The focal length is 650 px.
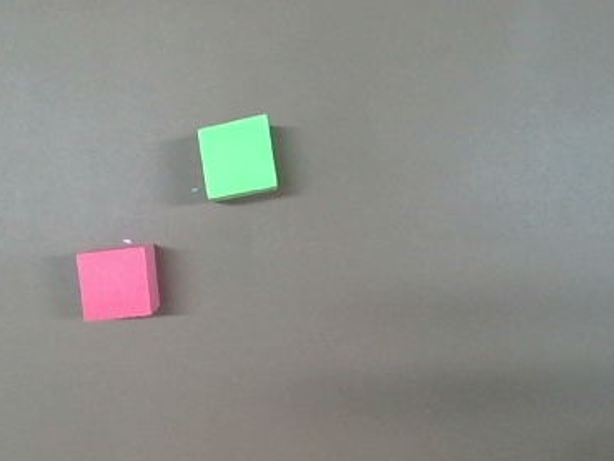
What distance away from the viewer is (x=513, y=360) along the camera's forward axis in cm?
63.0

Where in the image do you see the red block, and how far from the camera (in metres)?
(118, 285), 0.540 metres

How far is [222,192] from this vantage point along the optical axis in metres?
0.545

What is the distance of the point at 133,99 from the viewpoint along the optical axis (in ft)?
1.958

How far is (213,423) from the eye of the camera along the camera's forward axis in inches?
23.82

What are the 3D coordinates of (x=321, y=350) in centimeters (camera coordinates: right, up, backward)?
(1.4, -11.4, -61.4)

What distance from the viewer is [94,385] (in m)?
0.595

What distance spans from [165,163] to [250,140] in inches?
3.93

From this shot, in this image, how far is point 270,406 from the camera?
0.610 meters

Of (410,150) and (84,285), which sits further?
(410,150)

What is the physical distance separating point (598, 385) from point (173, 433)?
1.338 ft

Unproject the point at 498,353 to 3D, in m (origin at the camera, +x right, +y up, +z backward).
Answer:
(0.179, -0.118, -0.628)

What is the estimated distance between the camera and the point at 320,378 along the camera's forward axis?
2.014 feet

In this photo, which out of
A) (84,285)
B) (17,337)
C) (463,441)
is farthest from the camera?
(463,441)

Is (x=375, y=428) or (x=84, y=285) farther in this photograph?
(x=375, y=428)

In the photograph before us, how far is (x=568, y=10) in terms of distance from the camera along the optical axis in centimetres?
63.1

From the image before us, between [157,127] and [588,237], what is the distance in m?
0.412

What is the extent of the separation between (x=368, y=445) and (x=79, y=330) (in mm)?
301
